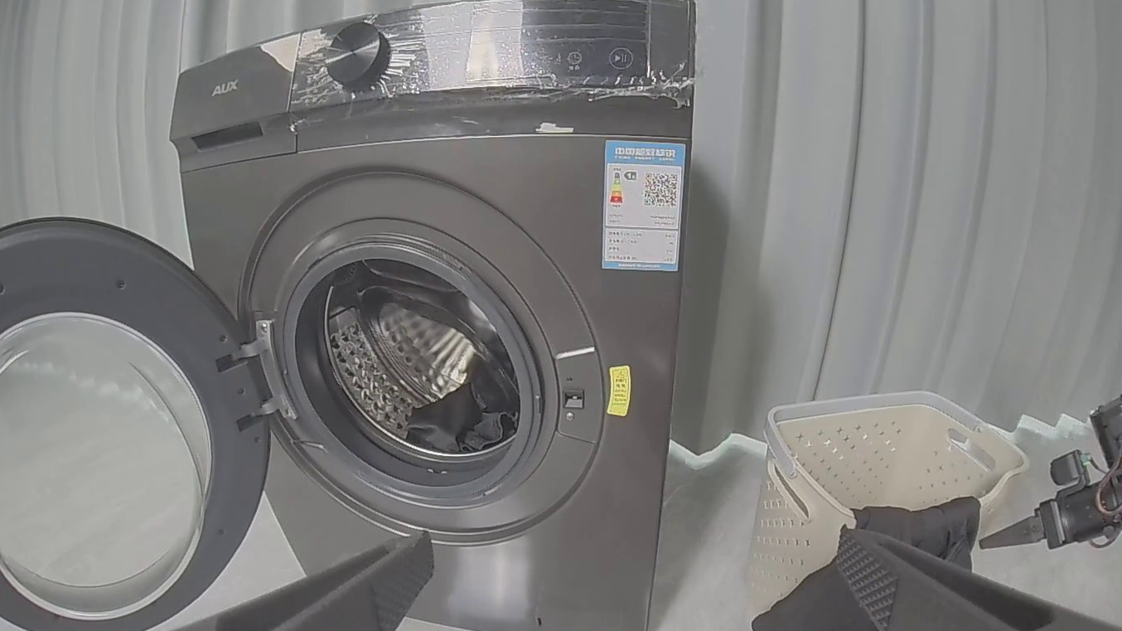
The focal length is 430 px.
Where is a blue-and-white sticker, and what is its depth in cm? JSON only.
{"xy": [645, 173], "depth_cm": 35.4}
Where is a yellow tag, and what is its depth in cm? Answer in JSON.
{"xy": [618, 372], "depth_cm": 41.7}
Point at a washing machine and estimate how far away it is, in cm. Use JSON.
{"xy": [419, 323], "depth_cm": 73.3}
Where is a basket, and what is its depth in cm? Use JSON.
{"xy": [911, 452], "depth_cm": 71.0}
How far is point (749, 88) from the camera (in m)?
0.793
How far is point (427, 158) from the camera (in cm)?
35.2
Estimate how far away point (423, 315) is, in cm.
72.3
